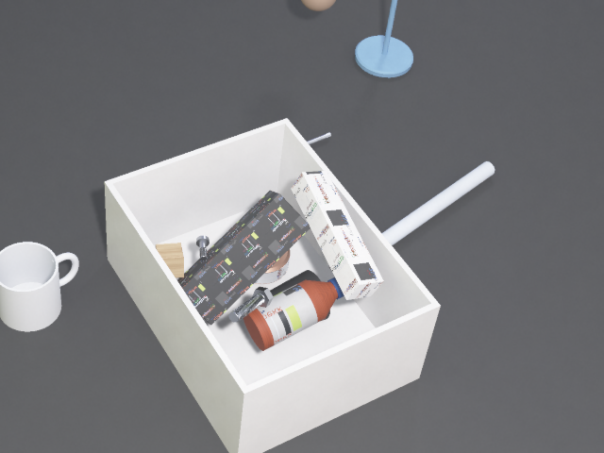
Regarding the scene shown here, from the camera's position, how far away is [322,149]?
6.621ft

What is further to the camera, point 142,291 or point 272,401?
point 142,291

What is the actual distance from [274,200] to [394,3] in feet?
1.87

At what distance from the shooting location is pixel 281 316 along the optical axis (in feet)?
5.37

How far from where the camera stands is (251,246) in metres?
1.69

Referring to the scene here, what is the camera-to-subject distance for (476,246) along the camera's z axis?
190.6 centimetres

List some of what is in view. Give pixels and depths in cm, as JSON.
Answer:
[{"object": "box", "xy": [337, 235], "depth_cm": 165.4}, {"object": "bottle", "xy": [292, 311], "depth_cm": 164.0}]

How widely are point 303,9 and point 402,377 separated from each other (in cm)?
85.2

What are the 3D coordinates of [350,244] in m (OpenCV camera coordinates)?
(0.067, 0.025, 1.655)

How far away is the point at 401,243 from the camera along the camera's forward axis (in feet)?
6.22

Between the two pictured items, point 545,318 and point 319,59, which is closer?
point 545,318

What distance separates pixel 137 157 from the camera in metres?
1.97

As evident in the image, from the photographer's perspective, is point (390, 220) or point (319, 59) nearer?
point (390, 220)

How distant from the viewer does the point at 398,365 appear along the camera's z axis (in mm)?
1661

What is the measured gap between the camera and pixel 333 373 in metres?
1.57

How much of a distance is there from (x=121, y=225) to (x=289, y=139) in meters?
0.29

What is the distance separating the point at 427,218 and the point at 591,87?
49.3 centimetres

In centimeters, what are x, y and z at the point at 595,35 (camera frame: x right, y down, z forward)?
(55.9, -36.4, 229.5)
